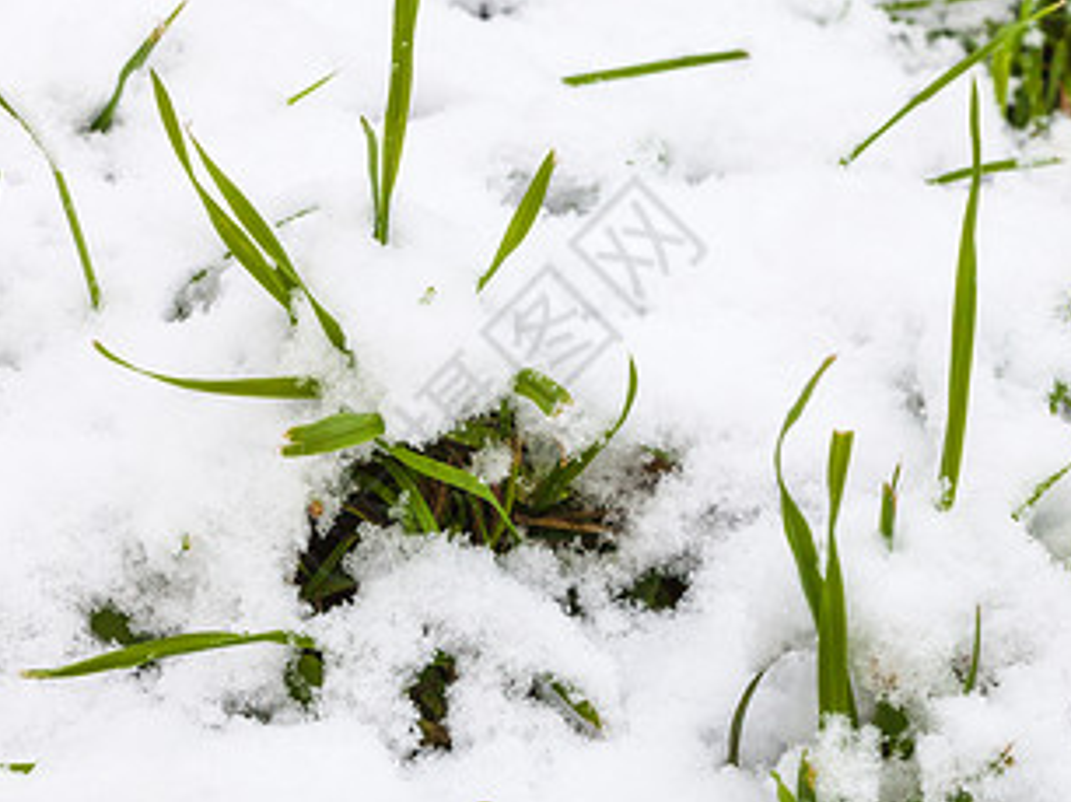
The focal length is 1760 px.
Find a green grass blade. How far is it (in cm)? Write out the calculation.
Position in the image: (964, 320)
Edge pixels: (950, 506), (978, 89)
Size in pixels = √((978 - 950)² + (506 - 89)²) = 418 px
Real size ≈ 8.9 cm
Distance from the camera = focal length × real size / size in pixels = 1760 × 8.9 / 418 = 37.5 cm
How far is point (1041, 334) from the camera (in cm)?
43.2
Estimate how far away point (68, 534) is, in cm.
38.7
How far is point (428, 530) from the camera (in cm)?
39.4
